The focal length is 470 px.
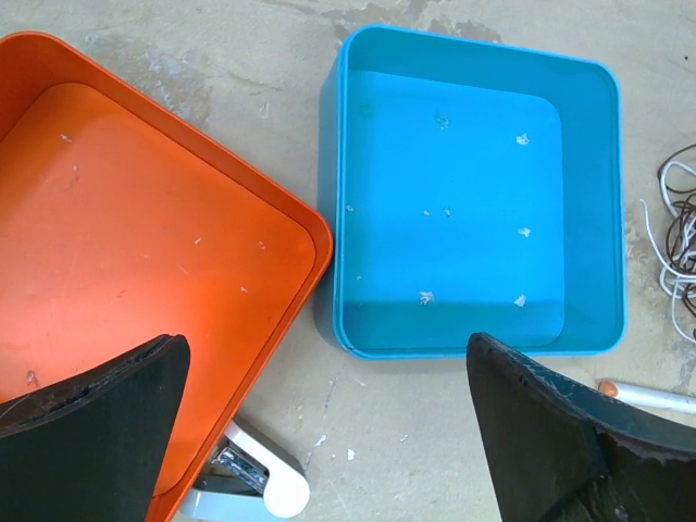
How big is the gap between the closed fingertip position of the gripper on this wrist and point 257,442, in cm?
13.9

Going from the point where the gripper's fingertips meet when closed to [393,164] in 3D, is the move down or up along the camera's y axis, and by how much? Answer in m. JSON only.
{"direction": "up", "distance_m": 0.091}

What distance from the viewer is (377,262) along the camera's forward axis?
1.005ft

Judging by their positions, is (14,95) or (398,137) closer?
(14,95)

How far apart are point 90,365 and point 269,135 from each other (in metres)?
0.171

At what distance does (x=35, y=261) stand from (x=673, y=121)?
1.552ft

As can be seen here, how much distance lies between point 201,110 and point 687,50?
0.399 m

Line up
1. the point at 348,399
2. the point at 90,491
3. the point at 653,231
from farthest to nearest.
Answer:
the point at 653,231 → the point at 348,399 → the point at 90,491

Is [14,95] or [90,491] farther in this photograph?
[14,95]

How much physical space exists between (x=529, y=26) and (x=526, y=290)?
20.0 centimetres

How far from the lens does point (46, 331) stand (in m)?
0.256

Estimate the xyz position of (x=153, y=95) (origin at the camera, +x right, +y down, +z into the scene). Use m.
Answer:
(-0.117, -0.099, 0.280)

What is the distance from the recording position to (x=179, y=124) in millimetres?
237

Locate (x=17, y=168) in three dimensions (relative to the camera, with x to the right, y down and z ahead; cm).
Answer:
(-18.3, -5.1, 25.8)

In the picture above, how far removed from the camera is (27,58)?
0.226 meters

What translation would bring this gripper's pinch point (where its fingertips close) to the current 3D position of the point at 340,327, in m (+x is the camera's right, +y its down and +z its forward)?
(0.004, 0.008, 0.093)

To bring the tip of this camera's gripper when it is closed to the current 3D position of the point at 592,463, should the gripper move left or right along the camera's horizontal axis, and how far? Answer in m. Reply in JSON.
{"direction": "right", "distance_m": 0.046}

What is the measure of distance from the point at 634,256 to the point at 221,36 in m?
0.340

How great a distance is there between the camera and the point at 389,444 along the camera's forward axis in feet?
0.991

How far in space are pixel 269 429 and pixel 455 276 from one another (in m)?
0.156

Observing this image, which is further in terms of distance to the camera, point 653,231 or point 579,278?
point 653,231

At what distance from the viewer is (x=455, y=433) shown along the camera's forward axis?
0.314 metres

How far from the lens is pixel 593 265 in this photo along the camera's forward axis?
31.1cm

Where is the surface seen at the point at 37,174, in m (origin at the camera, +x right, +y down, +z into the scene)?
(-0.174, -0.048, 0.260)

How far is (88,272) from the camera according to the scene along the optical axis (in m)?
0.264

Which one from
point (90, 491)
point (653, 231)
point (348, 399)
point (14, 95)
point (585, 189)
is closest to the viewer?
point (90, 491)

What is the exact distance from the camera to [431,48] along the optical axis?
0.279m
